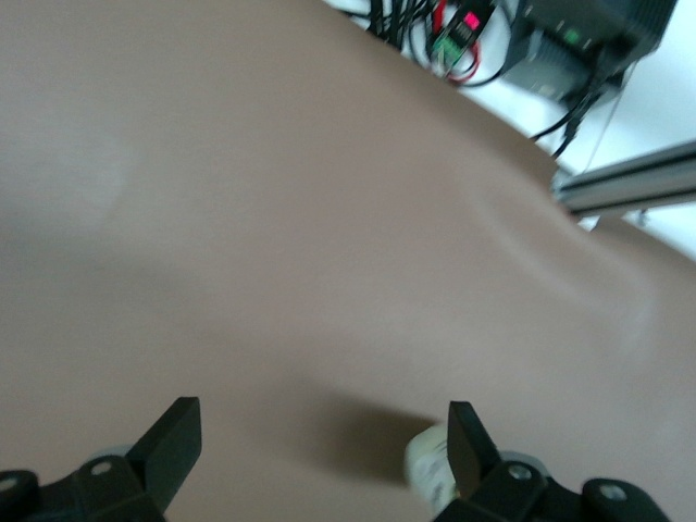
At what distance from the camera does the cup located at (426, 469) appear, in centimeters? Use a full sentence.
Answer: Measured from the camera, the cup located at (426, 469) is 38.6 centimeters away.
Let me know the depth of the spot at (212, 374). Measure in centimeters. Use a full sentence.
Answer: The spot at (212, 374) lies at roughly 39.4 centimeters from the camera.
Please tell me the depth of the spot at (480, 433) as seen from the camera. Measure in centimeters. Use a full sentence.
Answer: In camera coordinates, the spot at (480, 433) has a depth of 12.5 centimeters.
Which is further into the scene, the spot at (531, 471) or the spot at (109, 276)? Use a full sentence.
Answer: For the spot at (531, 471) versus the spot at (109, 276), the deeper object is the spot at (109, 276).
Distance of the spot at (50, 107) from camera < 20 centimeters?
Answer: nope
